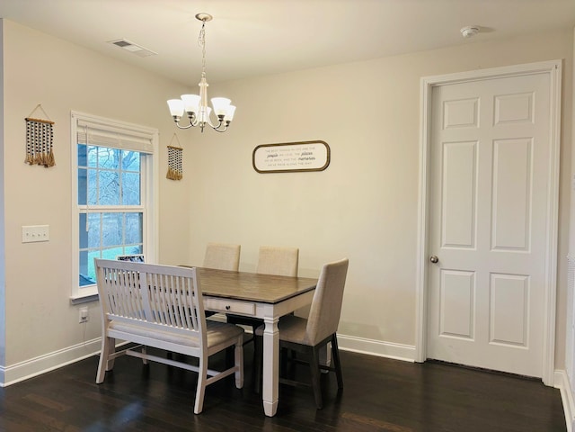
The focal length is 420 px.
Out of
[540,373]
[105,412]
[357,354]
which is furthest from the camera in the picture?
[357,354]

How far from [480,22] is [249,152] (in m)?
2.29

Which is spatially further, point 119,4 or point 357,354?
point 357,354

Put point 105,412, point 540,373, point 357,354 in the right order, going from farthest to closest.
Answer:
point 357,354, point 540,373, point 105,412

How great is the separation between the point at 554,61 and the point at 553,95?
0.24 m

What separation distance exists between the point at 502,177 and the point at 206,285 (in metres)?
2.38

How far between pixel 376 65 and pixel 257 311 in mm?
2346

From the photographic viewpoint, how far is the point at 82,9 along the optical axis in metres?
2.76

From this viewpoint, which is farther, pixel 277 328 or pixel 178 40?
pixel 178 40

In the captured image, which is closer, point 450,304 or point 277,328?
point 277,328

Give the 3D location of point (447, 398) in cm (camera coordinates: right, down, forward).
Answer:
(108, 122, 283)

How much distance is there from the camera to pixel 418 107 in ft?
11.4

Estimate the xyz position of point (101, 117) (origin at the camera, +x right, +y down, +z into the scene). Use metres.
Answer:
(-1.58, -0.84, 3.59)

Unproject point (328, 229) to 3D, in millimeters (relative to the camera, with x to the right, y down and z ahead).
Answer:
(375, 119, 3855)

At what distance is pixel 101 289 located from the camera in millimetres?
2955

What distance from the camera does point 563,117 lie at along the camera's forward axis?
9.82ft

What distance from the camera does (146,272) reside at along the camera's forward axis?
2.68 metres

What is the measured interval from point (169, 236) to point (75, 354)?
4.55ft

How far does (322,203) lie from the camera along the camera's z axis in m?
3.88

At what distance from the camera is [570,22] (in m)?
2.88

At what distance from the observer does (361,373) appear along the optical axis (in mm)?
3225

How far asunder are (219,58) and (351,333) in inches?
106

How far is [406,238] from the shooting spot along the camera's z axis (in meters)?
3.52
